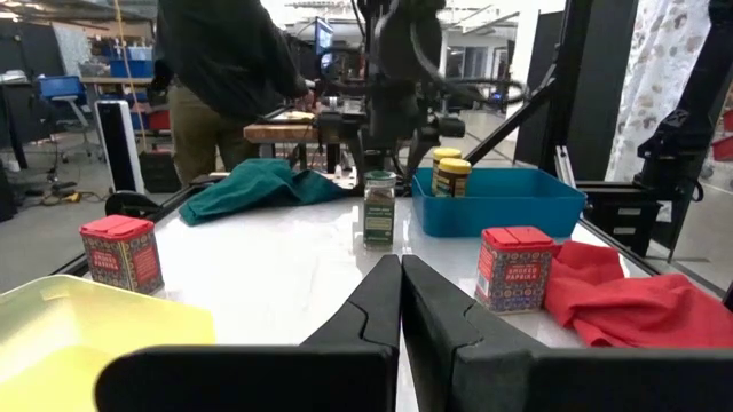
Relative to where the hand is now, is the red cloth @ x=649, y=313 left or right?

right

How far ahead of the fingertips is the red cloth @ x=649, y=313, measured along the gripper's pointing direction (mm)? Digits only.

209

Tell the distance of the fingers tips to the small red square box @ x=118, y=236. Answer in mm. Digits only.

384

